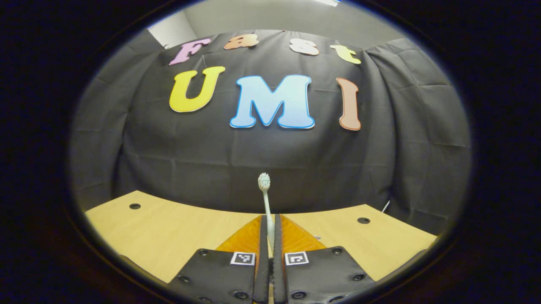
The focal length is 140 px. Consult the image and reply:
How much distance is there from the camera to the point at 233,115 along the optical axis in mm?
625

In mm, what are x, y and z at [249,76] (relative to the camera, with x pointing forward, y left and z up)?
(645, 119, 501)

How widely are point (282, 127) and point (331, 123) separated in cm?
26.8

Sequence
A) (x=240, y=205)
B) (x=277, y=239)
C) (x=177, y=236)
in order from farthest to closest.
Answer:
1. (x=240, y=205)
2. (x=177, y=236)
3. (x=277, y=239)

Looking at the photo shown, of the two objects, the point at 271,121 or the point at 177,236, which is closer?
the point at 177,236

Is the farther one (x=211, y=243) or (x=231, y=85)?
(x=231, y=85)

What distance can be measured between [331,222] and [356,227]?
11.7 centimetres

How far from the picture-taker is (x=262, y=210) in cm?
59.8

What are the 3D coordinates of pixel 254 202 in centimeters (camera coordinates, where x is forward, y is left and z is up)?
(59.6, 7.7, -26.1)

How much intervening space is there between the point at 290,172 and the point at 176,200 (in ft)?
2.065

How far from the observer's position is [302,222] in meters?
0.443

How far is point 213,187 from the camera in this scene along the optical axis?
1.914ft

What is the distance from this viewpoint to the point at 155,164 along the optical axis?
0.560 m

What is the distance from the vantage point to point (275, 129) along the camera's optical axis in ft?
2.085

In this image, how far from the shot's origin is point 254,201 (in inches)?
23.50

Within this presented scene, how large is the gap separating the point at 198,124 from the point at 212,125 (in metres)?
0.079

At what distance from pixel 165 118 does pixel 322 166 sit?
3.097 feet

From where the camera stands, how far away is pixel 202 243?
259mm

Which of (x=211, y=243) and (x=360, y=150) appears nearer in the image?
(x=211, y=243)

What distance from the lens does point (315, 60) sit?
2.210ft

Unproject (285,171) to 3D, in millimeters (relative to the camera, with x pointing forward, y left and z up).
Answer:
(626, -69, -91)

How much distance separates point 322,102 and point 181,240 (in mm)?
908

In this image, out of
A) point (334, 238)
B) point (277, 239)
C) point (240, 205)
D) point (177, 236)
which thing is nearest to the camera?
point (277, 239)
